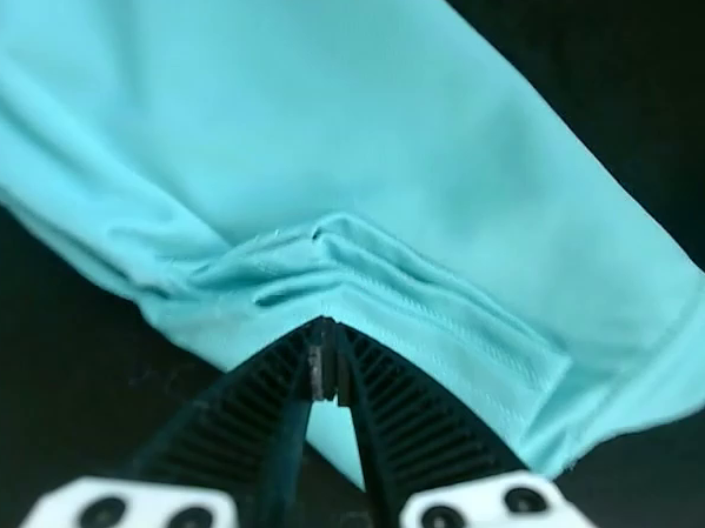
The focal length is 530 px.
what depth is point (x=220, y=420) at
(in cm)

9.5 cm

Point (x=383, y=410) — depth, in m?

0.098 m

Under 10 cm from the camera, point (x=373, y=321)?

No

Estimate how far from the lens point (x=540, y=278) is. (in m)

0.184 m

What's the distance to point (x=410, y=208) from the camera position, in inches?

7.0 in

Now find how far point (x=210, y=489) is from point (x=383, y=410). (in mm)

33 mm

